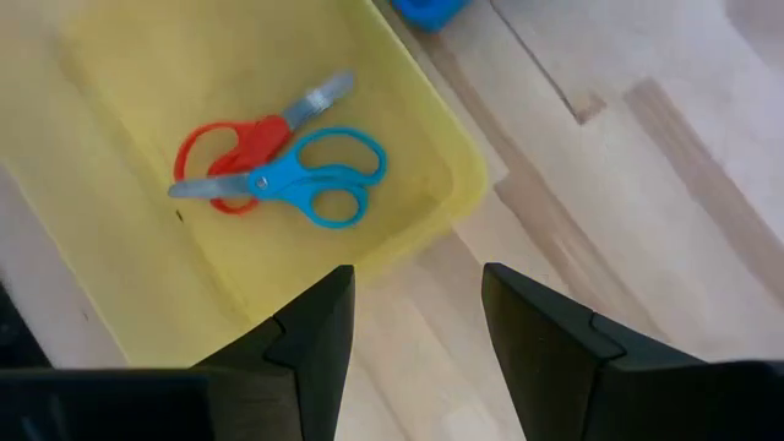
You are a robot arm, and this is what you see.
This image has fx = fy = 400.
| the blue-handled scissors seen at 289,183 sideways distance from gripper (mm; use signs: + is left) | 67 |
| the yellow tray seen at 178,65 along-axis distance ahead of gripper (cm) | 17 |
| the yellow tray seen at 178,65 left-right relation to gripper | left |
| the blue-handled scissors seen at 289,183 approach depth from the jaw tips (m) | 0.12 |
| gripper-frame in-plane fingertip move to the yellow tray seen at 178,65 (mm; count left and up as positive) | 144, 59 |
